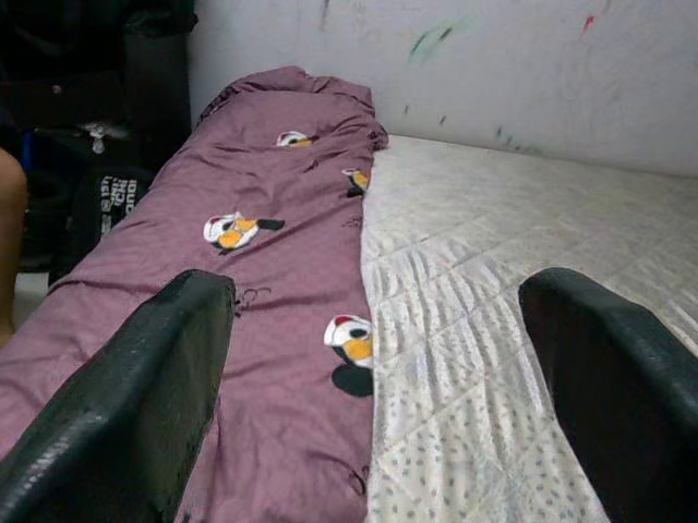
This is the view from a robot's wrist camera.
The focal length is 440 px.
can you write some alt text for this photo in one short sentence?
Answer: a purple cover with cartoon prints lies beside a pale quilted surface, seen between two dark gripper fingers.
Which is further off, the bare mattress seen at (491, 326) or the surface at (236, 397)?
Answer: the bare mattress seen at (491, 326)
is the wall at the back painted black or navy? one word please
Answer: white
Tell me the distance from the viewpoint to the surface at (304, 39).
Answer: 49.6 inches
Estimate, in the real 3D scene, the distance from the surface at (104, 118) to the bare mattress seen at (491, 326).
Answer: 38.4 inches
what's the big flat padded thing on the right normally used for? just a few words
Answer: sleeping or lying on
